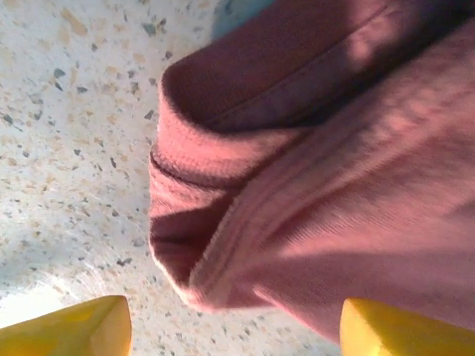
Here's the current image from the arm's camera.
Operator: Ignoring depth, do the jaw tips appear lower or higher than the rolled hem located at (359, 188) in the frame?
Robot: lower
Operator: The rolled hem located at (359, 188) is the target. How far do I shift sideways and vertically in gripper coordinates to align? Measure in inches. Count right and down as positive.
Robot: (1.1, -1.2)
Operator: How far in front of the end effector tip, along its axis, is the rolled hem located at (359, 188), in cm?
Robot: 0.9
